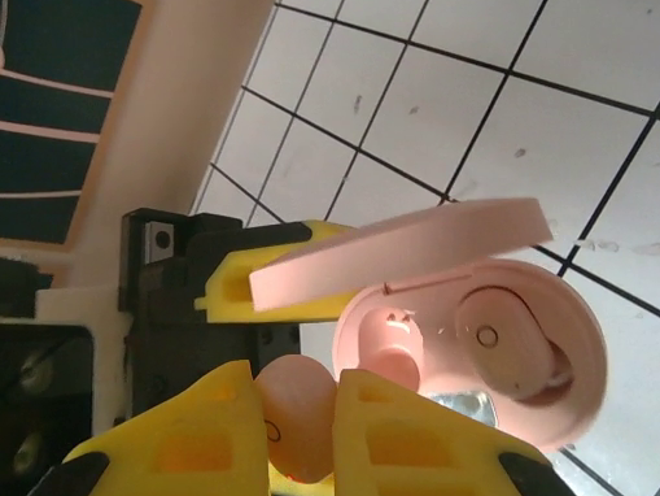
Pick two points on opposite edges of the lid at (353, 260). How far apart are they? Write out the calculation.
Real size ≈ 5.4 cm
Endpoints: (250, 286), (542, 213)
Size in pixels = √((542 - 250)² + (286 - 213)²) = 301 px
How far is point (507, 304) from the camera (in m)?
0.104
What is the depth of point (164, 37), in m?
0.601
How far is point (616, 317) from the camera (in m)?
0.297
